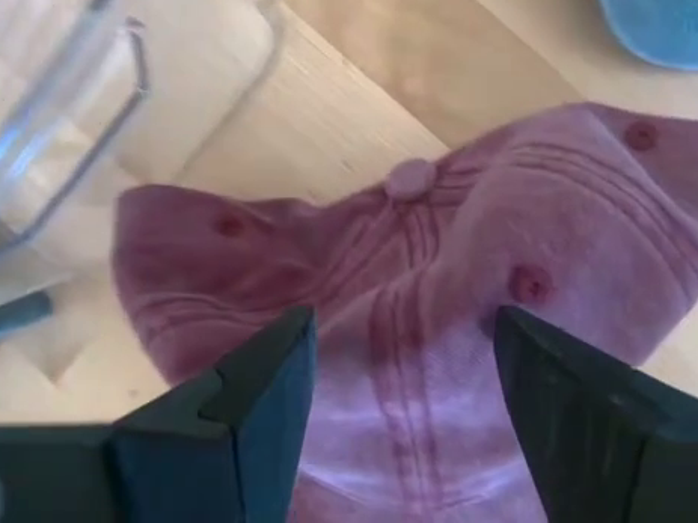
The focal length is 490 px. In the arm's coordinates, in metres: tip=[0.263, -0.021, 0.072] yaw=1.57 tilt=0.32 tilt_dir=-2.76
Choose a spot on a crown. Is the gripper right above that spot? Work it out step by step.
Crown: pixel (403, 306)
Where the gripper would land: (414, 321)
Gap right in the image ≈ -0.002 m
Gap up in the image ≈ 0.003 m
Image right, in the arm's axes = (cos(yaw), sin(yaw)) = (cos(1.57), sin(1.57)) = (0.001, 1.000)
Image up, in the arm's axes = (-sin(yaw), cos(yaw)) = (-1.000, 0.001)
Move = gap right · image right + gap up · image up = -0.002 · (0.001, 1.000) + 0.003 · (-1.000, 0.001) = (-0.003, -0.002) m
Goal = tip + move = (0.263, -0.021) + (-0.003, -0.002) = (0.260, -0.023) m
Distance to move = √((-0.003)² + (-0.002)²) = 0.004 m
Lined up (within 0.02 m)? 0.004 < 0.02, so yes
